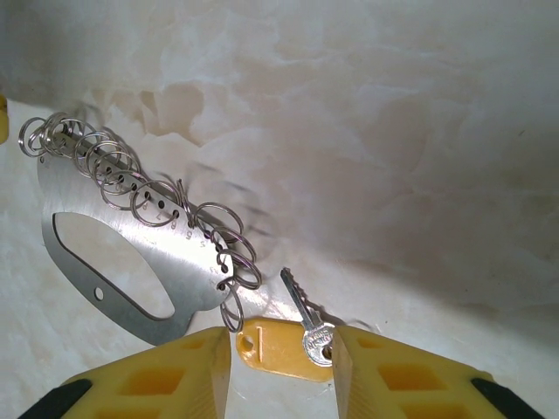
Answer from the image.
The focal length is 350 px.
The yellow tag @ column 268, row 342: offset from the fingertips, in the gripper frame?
5mm left / 44mm down / 42mm forward
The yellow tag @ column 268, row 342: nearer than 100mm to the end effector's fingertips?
Yes
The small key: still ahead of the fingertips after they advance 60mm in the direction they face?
No
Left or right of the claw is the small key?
right
